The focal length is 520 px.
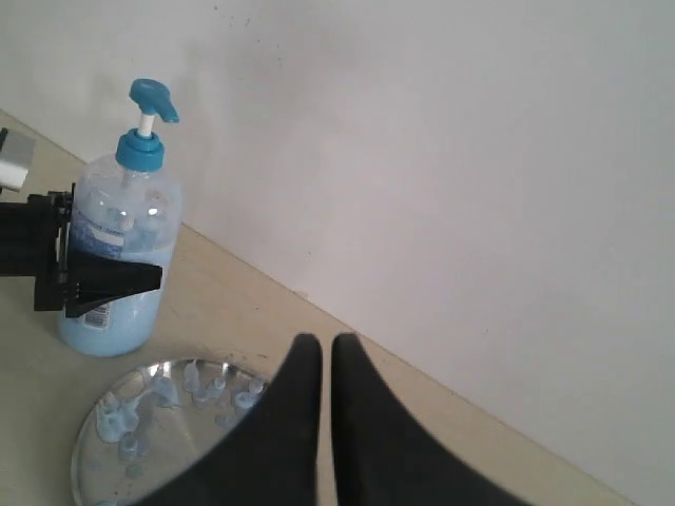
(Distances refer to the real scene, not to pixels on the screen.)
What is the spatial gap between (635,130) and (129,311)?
48.9 cm

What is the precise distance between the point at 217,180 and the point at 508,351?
1.378 ft

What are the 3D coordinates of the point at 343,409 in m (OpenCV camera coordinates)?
(0.001, 0.030, 0.087)

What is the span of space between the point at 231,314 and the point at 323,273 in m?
0.13

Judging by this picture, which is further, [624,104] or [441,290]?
[441,290]

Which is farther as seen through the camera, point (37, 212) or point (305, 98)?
point (305, 98)

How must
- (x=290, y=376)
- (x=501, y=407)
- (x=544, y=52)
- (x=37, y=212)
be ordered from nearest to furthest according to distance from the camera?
(x=290, y=376) → (x=37, y=212) → (x=544, y=52) → (x=501, y=407)

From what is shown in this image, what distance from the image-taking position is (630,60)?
1.449 ft

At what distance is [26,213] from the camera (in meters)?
0.40

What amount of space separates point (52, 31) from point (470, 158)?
1.866 feet

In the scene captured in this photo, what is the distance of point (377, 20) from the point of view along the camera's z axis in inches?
20.19

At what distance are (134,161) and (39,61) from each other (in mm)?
423

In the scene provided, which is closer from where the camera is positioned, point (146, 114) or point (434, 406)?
point (146, 114)

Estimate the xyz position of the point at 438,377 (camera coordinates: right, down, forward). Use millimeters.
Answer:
(132, 189, 671)

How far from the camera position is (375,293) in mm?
657

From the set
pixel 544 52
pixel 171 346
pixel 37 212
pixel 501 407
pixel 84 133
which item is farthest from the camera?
pixel 84 133

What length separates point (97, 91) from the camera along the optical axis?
2.310 ft

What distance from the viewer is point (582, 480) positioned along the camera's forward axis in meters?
0.63

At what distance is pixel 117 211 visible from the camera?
42.7 centimetres

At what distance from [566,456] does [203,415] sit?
0.44 m

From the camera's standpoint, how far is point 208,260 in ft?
2.33

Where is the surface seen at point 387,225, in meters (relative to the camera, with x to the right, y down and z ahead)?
(0.061, -0.007, 0.607)

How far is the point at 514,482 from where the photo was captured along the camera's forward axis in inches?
23.08
